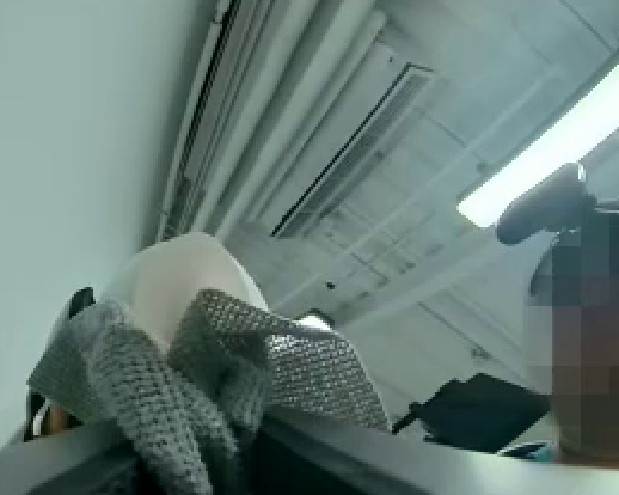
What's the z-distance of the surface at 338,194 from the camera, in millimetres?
Maybe 1914 millimetres.
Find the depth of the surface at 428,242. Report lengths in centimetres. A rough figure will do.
Maybe 209 centimetres.
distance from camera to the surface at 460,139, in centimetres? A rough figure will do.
It's about 160 centimetres away.
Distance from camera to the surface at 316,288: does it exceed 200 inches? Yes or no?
no
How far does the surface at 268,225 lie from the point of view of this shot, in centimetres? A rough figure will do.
The camera is 208 centimetres from the surface at 268,225.
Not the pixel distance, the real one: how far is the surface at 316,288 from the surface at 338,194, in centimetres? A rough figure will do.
Best guess: 102 centimetres.
